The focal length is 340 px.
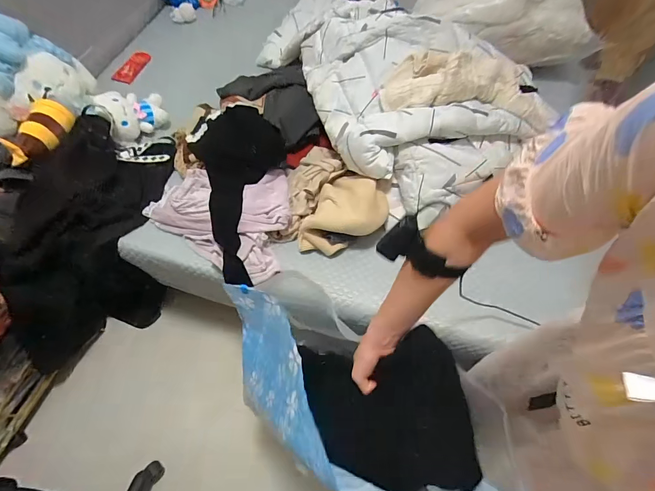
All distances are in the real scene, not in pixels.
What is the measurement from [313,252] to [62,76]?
3.604 ft

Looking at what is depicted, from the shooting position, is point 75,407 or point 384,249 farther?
point 75,407

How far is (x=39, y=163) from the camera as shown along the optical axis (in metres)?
1.014

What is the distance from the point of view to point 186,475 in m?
1.152

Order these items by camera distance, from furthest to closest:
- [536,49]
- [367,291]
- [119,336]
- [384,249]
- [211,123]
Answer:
[119,336] → [536,49] → [211,123] → [367,291] → [384,249]

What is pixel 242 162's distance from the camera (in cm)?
115.8

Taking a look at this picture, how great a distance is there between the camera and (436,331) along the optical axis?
3.055ft

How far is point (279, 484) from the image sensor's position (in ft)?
3.834

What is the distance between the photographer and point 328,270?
3.283 ft

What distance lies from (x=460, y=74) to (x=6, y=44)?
4.464ft

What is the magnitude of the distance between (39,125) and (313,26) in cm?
100.3

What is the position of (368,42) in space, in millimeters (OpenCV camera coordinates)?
(131, -644, 1091)

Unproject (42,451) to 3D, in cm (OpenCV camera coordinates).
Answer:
(-105.1, 75.8, 126.7)

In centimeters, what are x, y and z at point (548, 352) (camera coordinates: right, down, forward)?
(38.6, 18.7, 60.1)

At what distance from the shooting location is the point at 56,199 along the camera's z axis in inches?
40.66

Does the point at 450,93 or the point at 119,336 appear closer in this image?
the point at 450,93

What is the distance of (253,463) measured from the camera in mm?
1194

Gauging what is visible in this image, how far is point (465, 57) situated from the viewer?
99.1cm

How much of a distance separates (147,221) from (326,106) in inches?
27.17

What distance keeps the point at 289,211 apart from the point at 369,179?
0.267 m

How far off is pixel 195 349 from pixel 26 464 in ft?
2.181

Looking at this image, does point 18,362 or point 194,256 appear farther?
point 18,362

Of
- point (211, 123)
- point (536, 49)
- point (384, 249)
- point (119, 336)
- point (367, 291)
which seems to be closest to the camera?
point (384, 249)
